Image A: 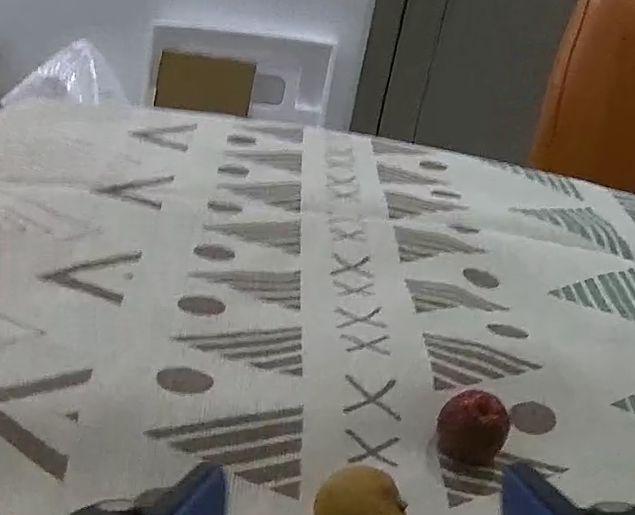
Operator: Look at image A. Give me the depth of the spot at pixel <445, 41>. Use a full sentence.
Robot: The image puts the spot at pixel <445, 41> at a depth of 157.8 centimetres.
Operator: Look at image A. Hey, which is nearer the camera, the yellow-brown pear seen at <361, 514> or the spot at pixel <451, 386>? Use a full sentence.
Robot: Between the yellow-brown pear seen at <361, 514> and the spot at pixel <451, 386>, the lens is nearest to the yellow-brown pear seen at <361, 514>.
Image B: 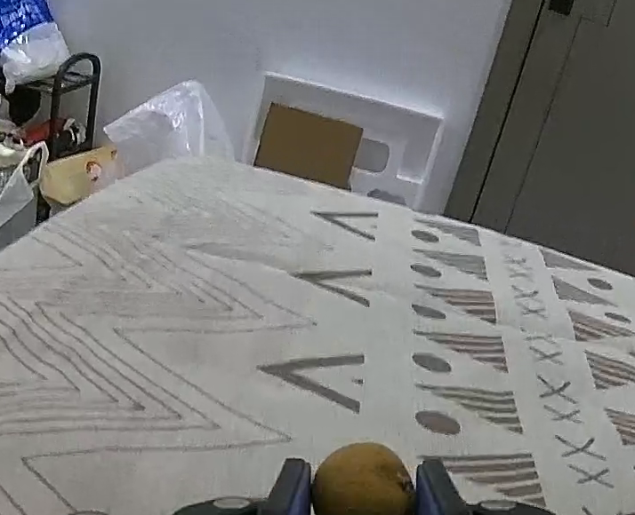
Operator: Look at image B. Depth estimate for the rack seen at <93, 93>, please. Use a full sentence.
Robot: The image puts the rack seen at <93, 93> at a depth of 173.0 centimetres.
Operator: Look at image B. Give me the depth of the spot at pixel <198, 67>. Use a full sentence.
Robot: The distance between the lens and the spot at pixel <198, 67> is 168.8 centimetres.
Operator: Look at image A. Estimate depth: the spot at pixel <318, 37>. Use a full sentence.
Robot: The depth of the spot at pixel <318, 37> is 159.4 centimetres.
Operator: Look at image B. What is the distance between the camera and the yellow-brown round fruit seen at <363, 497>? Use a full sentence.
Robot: The distance between the lens and the yellow-brown round fruit seen at <363, 497> is 12.5 centimetres.
